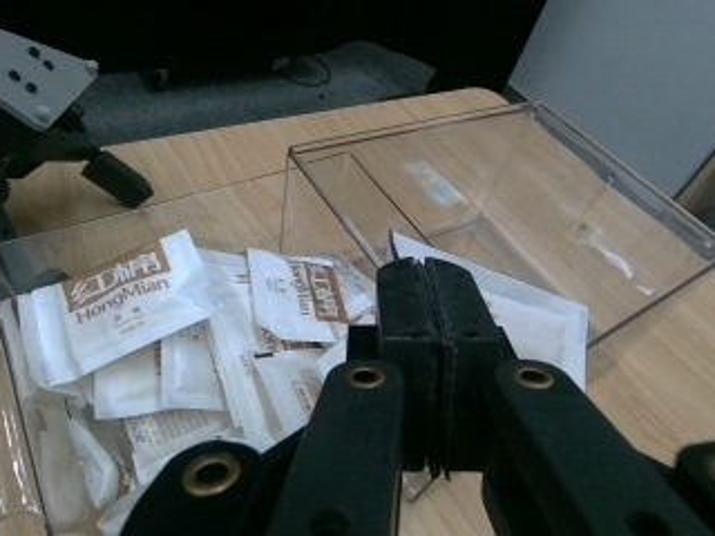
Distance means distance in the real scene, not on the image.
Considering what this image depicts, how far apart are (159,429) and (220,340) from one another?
4.1 centimetres

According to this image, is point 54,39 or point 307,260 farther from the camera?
point 54,39

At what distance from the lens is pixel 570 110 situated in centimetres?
158.0

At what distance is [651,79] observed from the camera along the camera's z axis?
1337 mm

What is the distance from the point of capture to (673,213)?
0.27 m

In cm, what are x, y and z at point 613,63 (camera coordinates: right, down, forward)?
(76.4, -61.1, 141.1)

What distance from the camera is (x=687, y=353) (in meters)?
0.34

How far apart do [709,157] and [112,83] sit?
171.7 centimetres

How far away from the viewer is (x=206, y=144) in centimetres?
40.7

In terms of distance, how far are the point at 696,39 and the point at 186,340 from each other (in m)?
1.52

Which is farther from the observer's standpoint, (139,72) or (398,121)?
(139,72)

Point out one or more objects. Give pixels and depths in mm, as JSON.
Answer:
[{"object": "box", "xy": [528, 190], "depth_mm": 359}]

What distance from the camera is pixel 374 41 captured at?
69.47 inches

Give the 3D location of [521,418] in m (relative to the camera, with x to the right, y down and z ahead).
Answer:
(0.021, 0.019, 0.061)

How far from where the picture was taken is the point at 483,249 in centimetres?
38.0

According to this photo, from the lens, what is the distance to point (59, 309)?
0.665ft

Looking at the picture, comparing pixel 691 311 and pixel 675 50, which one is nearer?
pixel 691 311

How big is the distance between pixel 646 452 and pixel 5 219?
1.244 ft
